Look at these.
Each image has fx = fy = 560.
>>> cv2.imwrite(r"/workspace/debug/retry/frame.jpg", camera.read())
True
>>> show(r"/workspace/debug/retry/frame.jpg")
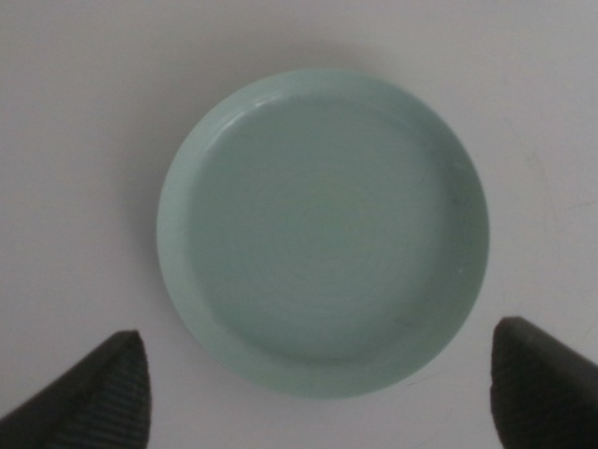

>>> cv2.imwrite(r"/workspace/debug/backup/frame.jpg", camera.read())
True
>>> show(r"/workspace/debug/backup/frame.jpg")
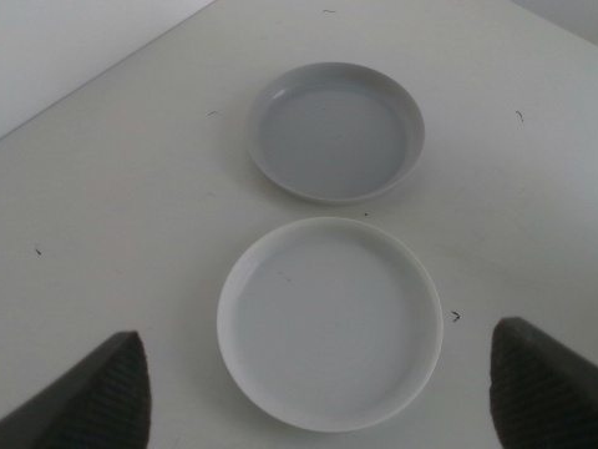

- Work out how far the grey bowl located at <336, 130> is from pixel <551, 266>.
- 26.5 cm
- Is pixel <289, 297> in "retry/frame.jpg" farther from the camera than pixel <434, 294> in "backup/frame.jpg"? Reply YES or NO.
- NO
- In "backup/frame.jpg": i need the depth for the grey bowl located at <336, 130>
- 63.7 cm
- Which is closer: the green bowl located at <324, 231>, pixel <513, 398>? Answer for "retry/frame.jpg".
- pixel <513, 398>
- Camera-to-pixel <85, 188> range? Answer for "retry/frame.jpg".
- 33.5 cm
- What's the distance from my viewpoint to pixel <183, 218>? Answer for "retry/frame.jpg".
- 32.8 cm
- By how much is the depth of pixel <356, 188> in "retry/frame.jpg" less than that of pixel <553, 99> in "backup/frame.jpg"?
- 32.0 cm
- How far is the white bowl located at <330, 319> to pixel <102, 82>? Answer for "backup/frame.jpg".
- 40.7 cm
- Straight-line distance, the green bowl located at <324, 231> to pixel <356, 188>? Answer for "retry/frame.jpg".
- 3.2 cm
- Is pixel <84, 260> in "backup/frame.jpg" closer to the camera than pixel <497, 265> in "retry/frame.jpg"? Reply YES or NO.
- NO
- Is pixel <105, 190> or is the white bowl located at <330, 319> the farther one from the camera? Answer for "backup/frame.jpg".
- pixel <105, 190>
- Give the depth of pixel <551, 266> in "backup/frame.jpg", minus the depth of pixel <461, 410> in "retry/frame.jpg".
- 19.6 cm
